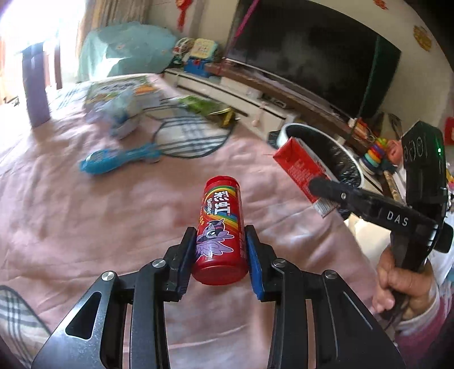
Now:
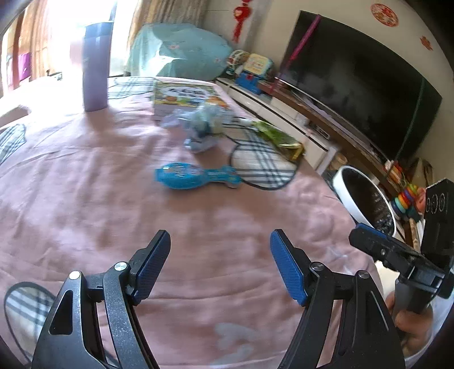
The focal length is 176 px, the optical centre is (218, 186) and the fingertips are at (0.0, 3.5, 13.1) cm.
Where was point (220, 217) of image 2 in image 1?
[138, 192]
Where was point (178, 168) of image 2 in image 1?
[98, 155]
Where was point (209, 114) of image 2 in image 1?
[123, 99]
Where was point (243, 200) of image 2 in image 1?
[163, 172]
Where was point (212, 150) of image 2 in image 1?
[135, 133]
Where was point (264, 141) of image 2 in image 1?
[194, 114]
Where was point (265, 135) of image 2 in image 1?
[193, 108]
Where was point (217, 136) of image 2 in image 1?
[135, 118]
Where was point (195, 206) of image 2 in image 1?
[115, 186]
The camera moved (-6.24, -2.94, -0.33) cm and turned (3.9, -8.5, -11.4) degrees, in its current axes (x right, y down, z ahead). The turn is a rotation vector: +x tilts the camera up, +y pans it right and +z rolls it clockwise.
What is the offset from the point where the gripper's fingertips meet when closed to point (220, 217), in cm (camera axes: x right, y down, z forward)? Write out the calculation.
In image 1: (138, 192)
Lens distortion: too large to triangulate
Estimated depth ≈ 18.6 cm
Right of the camera = (x - centre x) · depth / focal length = (220 - 218) · 18.6 / 176 = 0.2 cm
Down from the camera = (y - centre y) · depth / focal length = (217 - 186) · 18.6 / 176 = 3.3 cm
Offset = (right, down, depth) - fingertips = (0.2, 3.3, 18.6) - (0.0, 3.5, 13.1) = (0.2, -0.2, 5.5) cm
Between the fingers? no
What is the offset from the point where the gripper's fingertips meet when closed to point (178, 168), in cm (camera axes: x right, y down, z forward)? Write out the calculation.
In image 1: (98, 155)
Lens distortion: too large to triangulate
Estimated depth ≈ 19.9 cm
Right of the camera = (x - centre x) · depth / focal length = (178 - 218) · 19.9 / 176 = -4.5 cm
Down from the camera = (y - centre y) · depth / focal length = (168 - 186) · 19.9 / 176 = -2.0 cm
Offset = (right, down, depth) - fingertips = (-4.5, -2.0, 19.9) - (0.0, 3.5, 13.1) = (-4.5, -5.5, 6.8) cm
Between the fingers? no
